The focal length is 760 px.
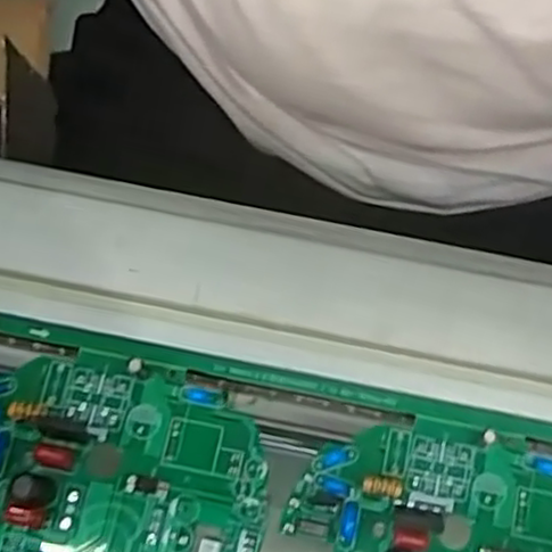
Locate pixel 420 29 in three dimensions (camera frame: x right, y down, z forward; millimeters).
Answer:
(55, -93, 293)

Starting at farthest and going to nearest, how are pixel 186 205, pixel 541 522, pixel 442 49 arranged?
pixel 442 49 → pixel 186 205 → pixel 541 522

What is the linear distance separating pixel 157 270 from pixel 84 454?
0.194ft

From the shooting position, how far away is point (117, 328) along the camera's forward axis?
0.241 m

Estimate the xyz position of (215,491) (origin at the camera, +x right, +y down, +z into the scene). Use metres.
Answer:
(-0.018, 0.064, 0.224)

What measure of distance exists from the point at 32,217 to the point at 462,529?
16.2 centimetres

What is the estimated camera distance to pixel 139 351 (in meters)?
0.239

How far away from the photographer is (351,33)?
30.2cm

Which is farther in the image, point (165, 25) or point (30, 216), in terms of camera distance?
point (165, 25)

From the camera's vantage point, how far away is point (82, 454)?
0.229m

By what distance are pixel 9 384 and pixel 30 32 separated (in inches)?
31.63

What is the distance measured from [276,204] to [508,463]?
26.1 centimetres

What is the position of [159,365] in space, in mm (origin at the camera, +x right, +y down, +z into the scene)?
(-36, 28, 237)

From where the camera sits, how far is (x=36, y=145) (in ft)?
2.919

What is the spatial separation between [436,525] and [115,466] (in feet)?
0.315

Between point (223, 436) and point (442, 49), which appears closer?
point (223, 436)

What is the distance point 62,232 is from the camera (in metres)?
0.242

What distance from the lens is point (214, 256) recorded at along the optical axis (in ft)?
0.773

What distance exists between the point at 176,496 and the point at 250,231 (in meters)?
0.083

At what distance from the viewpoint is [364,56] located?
306 millimetres

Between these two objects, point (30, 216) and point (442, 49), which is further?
point (442, 49)

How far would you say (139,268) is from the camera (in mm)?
237

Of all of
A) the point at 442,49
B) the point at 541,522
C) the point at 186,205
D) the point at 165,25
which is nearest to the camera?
the point at 541,522
